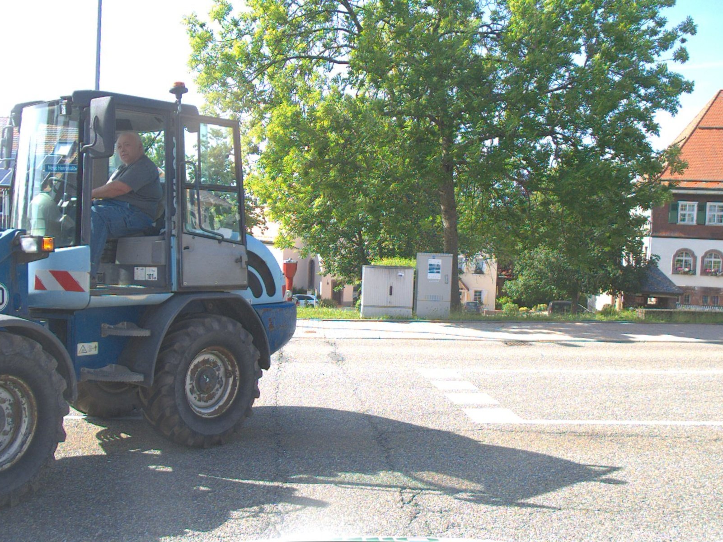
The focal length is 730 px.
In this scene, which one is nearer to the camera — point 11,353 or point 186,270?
point 11,353

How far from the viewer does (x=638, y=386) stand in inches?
361

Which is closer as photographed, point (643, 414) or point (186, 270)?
point (186, 270)

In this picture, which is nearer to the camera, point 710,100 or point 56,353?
point 56,353

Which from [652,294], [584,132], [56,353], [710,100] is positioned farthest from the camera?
[710,100]

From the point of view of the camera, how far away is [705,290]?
58.0 metres

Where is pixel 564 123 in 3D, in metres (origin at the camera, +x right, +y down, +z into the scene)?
(4.58, -3.16, 16.59)

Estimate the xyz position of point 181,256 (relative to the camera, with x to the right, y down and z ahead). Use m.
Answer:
(-1.45, -0.11, 5.86)

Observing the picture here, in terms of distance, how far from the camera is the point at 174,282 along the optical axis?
5885mm

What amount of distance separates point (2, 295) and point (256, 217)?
2.06 metres

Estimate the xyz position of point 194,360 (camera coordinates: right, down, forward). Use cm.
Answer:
(-130, 66, 562)

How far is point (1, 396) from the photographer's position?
4430 mm

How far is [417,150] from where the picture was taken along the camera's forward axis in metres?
15.9

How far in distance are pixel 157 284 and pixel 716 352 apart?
33.9 ft

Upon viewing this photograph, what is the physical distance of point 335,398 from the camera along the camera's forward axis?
26.1ft

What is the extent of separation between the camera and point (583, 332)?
14.7m

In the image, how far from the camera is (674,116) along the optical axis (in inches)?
731

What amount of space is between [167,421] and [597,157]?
13.8 meters

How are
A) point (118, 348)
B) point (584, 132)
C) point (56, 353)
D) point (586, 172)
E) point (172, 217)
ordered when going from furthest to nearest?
point (584, 132) → point (586, 172) → point (172, 217) → point (118, 348) → point (56, 353)

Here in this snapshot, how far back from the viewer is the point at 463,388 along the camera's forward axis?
8667mm

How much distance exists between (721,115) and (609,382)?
199 ft

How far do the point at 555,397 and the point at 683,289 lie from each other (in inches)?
2171

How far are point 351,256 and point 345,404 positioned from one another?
2103 cm
